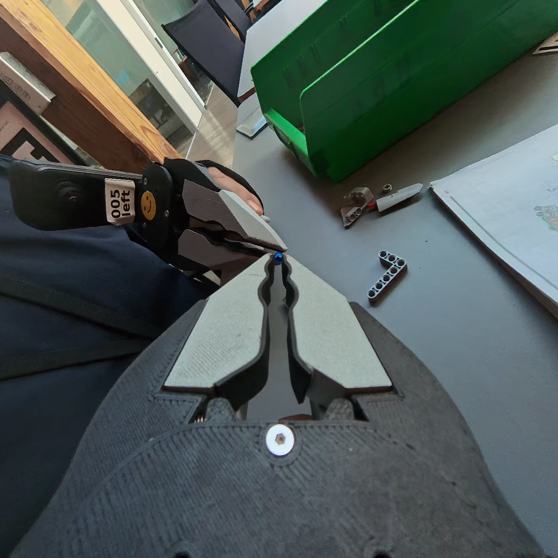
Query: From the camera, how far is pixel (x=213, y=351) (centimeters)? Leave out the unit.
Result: 7.4
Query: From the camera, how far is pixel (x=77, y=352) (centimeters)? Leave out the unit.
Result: 21.2
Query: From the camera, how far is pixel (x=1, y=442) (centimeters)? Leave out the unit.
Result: 16.0
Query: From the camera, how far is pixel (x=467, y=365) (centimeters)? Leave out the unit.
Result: 13.3
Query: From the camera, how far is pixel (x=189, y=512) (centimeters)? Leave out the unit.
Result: 4.0
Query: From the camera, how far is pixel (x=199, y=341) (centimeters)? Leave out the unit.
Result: 7.8
